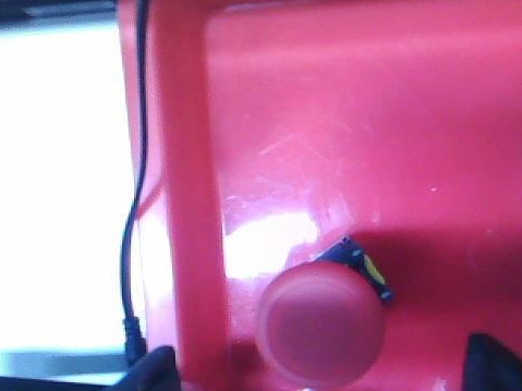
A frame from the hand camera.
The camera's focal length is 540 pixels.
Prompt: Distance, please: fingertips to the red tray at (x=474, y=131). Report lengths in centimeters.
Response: about 14.1 cm

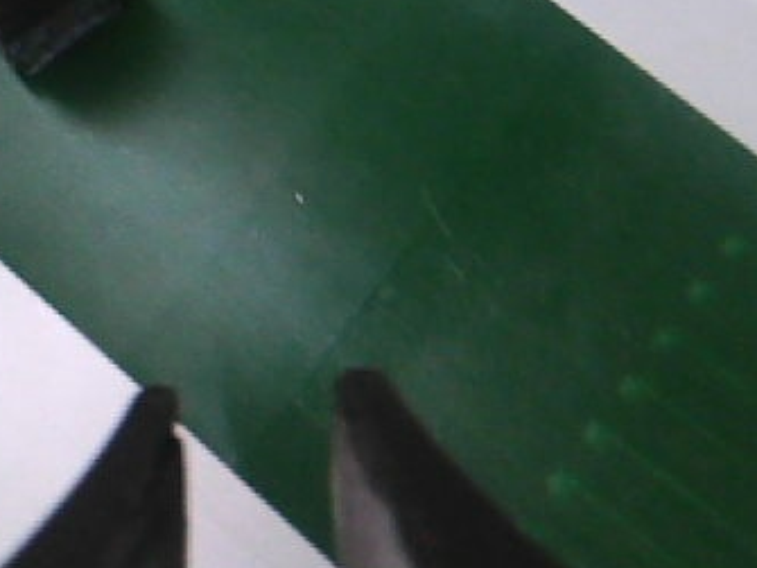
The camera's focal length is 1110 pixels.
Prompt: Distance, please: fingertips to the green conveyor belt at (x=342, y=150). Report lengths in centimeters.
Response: about 17.9 cm

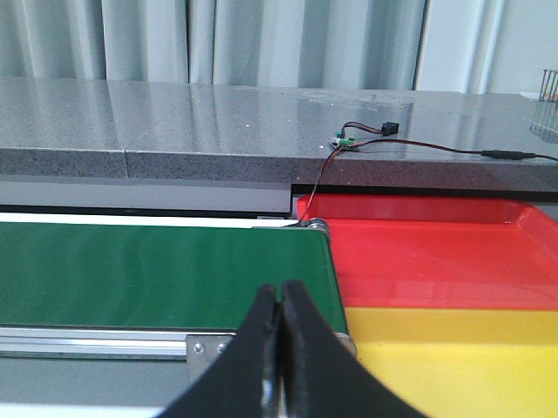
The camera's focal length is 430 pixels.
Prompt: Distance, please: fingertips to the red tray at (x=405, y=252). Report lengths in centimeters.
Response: about 43.5 cm

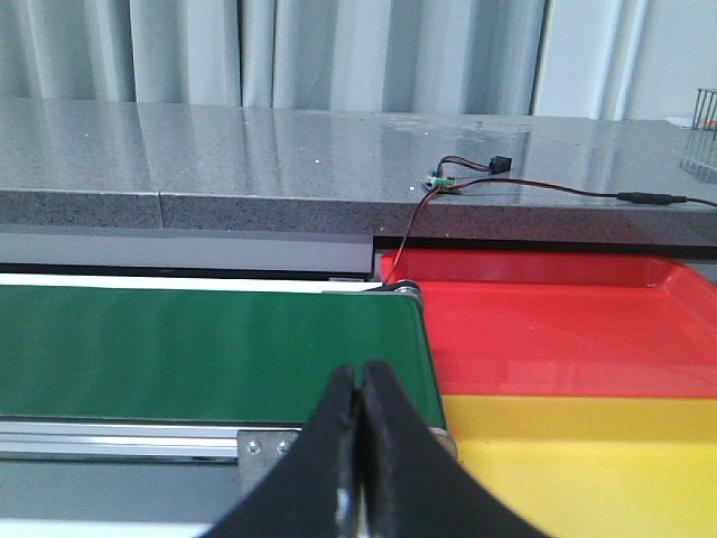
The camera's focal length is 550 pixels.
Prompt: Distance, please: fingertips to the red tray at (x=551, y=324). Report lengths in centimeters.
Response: about 44.8 cm

